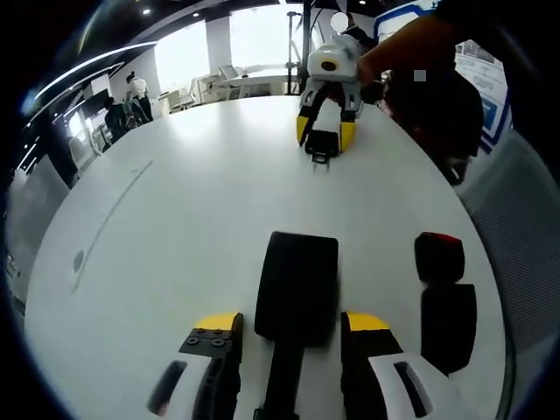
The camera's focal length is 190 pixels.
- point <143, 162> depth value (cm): 29.9
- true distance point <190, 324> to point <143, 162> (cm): 37.5
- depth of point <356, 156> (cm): 26.1
